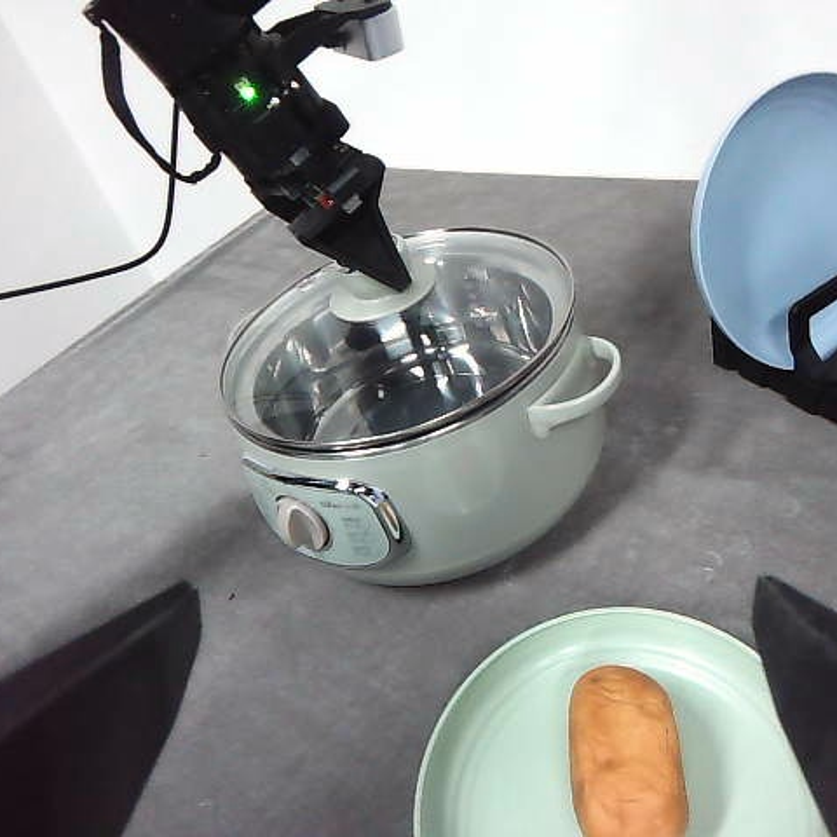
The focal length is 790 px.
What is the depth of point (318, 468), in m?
0.449
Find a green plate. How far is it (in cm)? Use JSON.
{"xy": [494, 771], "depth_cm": 41.3}
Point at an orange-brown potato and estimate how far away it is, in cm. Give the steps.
Position in the image: (626, 762)
Edges: (571, 759), (678, 747)
Size in the image = √((678 - 571)² + (759 - 747)²) = 108 px
True size ≈ 4.9 cm
Depth = focal length × true size / size in the image = 790 × 4.9 / 108 = 35.8 cm
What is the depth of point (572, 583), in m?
0.499
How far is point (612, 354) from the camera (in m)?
0.469
